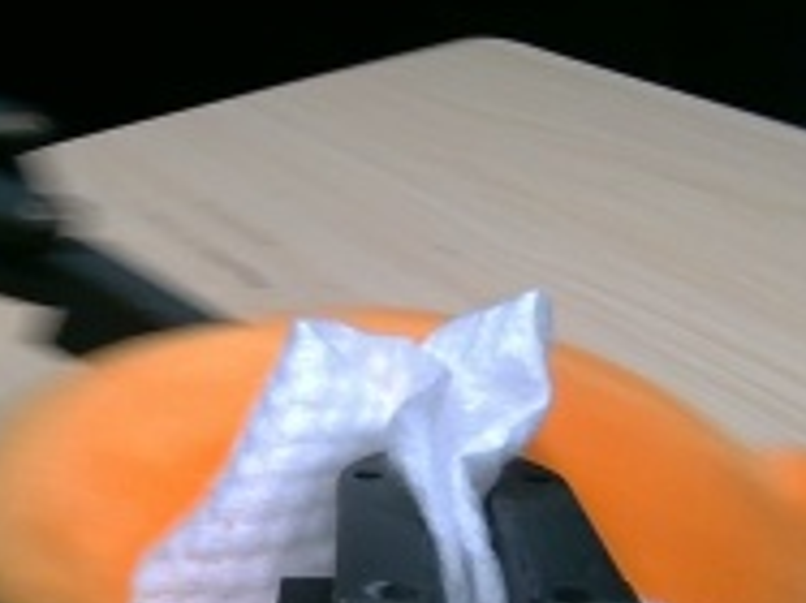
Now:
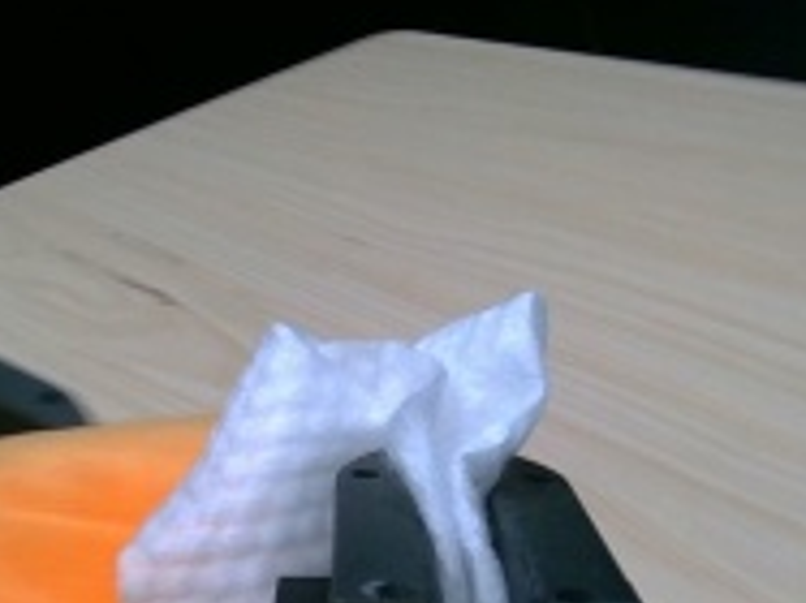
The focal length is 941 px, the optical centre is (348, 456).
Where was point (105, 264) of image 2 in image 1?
[194, 234]
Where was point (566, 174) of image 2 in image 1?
[665, 215]
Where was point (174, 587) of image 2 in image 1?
moved
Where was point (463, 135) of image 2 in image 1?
[562, 158]
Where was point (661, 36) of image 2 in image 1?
[731, 77]
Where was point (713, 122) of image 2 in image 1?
out of view
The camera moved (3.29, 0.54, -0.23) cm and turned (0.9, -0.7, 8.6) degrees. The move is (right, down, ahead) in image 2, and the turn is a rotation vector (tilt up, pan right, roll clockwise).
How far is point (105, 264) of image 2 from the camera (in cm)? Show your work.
In image 1: (194, 234)
Lens distortion: small
Corrected for the turn = (194, 234) rotated by (-0.9, 0.7, -8.6) degrees = (176, 274)
Parallax in x = 176 − 105 = 71 px
Pixels from centre = 176 − 348 = -172 px
Depth = (focal length × move right − pixels from centre × move ahead) / parallax = (941 × 3.29 − (-172) × (-0.23)) / 71 = (3095.89 − 39.56) / 71 = 3056.33 / 71 = 43.0 cm
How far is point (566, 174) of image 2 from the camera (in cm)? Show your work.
In image 1: (665, 215)
Lens distortion: small
Corrected for the turn = (665, 215) rotated by (-0.9, 0.7, -8.6) degrees = (638, 184)
Parallax in x = 638 − 566 = 72 px
Pixels from centre = 638 − 348 = 290 px
Depth = (focal length × move right − pixels from centre × move ahead) / parallax = (941 × 3.29 − 290 × (-0.23)) / 72 = (3095.89 − (-66.7)) / 72 = 3162.59 / 72 = 43.9 cm
